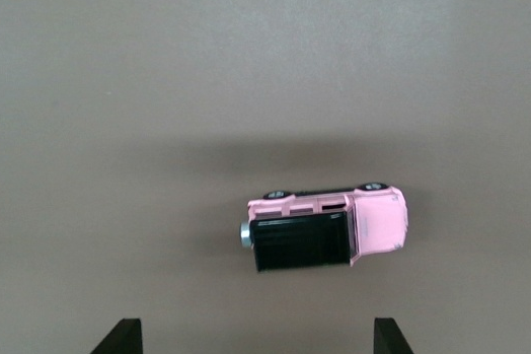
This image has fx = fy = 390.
how far should the hand go to the side and up or down to be in front of the pink jeep toy
1) 2 centimeters to the left, 1 centimeter up
2) 2 centimeters to the right, 1 centimeter up
2
Tell me how far into the scene the pink jeep toy sits, measured from the camera.
1) 29 centimeters
2) 56 centimeters
1
